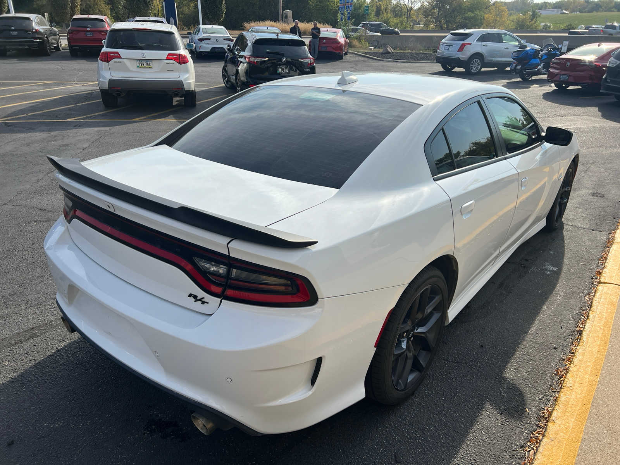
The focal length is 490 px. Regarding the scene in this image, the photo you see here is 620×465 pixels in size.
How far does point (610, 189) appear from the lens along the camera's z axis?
21.1ft

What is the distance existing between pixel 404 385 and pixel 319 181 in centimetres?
119

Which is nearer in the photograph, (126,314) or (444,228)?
(126,314)

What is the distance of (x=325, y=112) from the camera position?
2.98 metres

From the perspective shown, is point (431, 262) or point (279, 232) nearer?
point (279, 232)

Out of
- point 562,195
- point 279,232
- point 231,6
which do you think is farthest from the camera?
point 231,6

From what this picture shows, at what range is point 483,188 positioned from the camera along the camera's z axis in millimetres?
2965

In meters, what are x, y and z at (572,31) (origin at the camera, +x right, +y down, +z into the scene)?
(19.64, -15.08, 36.75)

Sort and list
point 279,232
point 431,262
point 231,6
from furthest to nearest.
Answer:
point 231,6, point 431,262, point 279,232

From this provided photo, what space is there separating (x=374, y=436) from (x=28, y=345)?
2.18 metres

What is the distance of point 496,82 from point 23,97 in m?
14.4

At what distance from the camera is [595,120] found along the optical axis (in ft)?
36.3

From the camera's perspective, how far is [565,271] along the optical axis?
426 centimetres

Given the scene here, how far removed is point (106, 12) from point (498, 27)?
5536cm

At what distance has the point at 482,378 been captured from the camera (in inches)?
115

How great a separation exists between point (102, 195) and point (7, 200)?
3.95 m

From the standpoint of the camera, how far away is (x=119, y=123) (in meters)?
9.50

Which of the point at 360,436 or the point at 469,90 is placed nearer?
the point at 360,436

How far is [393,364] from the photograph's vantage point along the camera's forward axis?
253cm

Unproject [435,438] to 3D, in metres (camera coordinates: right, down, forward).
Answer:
(0.63, 1.04, 2.47)

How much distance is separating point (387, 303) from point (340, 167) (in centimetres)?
74

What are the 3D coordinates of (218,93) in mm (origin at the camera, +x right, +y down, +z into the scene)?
(-2458, -3737, 13156)

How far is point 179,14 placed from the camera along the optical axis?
1976 inches
